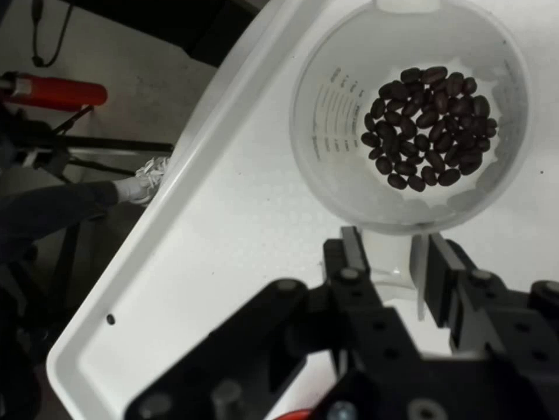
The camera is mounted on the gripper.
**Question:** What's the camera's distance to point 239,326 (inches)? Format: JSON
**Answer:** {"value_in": 4.2}

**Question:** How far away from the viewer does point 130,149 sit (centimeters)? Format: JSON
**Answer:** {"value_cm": 39.9}

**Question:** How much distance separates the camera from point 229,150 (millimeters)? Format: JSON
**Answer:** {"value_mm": 367}

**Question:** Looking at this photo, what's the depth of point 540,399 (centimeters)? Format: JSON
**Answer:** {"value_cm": 7.2}

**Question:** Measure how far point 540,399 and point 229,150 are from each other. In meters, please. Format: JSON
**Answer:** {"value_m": 0.319}

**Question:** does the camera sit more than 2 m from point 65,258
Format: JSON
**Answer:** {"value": false}

